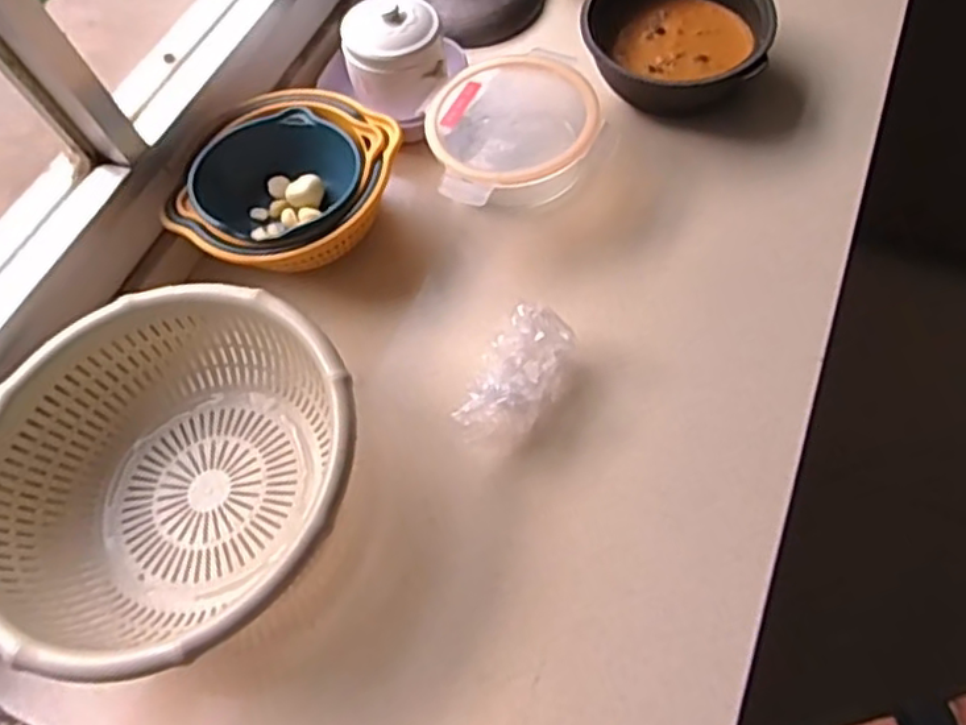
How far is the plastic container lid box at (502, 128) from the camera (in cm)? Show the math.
Endpoints: (424, 128), (602, 128)
Real size ~ 18.1 cm
Size in pixels = 602 - 424 = 178 px
Focal length ~ 780 px
Distance = focal length * real size / size in pixels = 780 * 18.1 / 178 = 79.3 cm
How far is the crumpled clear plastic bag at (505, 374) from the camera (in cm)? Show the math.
Endpoints: (553, 310), (478, 439)
Real size ~ 12.5 cm
Size in pixels = sqrt((553 - 478)**2 + (439 - 310)**2) = 149 px
Distance = focal length * real size / size in pixels = 780 * 12.5 / 149 = 65.4 cm
